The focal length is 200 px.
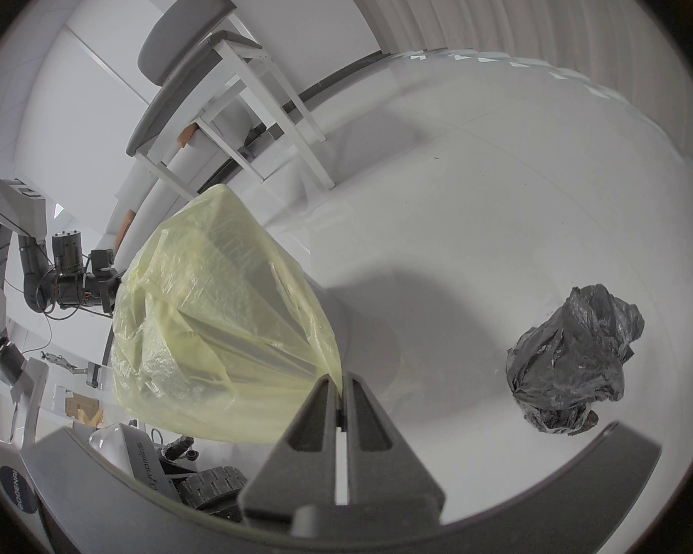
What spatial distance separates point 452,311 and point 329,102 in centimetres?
145.0

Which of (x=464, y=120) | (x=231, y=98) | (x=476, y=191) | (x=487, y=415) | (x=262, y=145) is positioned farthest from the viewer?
(x=262, y=145)

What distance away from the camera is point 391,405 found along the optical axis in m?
0.228

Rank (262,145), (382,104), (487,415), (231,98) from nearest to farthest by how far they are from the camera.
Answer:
(487,415) → (231,98) → (382,104) → (262,145)

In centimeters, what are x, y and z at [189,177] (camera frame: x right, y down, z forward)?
(-108.3, -68.6, 104.6)

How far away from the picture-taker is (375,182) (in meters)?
0.431

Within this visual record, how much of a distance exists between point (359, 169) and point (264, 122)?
1.081 metres

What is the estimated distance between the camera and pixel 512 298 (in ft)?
0.693

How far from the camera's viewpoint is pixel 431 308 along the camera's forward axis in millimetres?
259

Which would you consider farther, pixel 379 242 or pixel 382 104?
pixel 382 104

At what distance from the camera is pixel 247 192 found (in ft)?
2.832

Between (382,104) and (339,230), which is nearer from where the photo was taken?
(339,230)

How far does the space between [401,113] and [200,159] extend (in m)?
1.251

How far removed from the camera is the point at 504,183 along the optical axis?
27.5 cm

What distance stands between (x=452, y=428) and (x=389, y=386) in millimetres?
94

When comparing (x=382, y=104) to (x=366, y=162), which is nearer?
(x=366, y=162)

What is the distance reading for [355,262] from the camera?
0.356 m

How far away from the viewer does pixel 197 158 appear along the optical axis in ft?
3.205

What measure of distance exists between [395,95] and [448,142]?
1.757 feet

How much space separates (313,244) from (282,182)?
418 mm

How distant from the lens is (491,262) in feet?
0.795

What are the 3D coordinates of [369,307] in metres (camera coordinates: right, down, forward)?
(0.035, 0.046, 0.305)

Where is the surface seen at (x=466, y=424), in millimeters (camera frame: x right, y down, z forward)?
(139, 168, 178)
